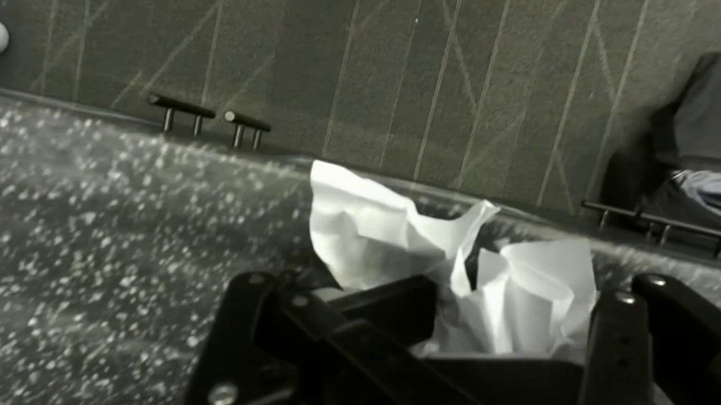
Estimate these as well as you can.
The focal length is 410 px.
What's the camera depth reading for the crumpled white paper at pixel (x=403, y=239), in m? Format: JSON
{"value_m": 0.137}
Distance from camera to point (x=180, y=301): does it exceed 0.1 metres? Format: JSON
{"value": true}
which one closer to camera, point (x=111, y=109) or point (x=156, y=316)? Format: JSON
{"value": "point (x=156, y=316)"}
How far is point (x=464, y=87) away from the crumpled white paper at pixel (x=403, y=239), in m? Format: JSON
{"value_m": 0.926}
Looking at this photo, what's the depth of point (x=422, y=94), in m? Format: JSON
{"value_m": 0.990}
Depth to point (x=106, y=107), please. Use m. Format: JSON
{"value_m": 1.017}
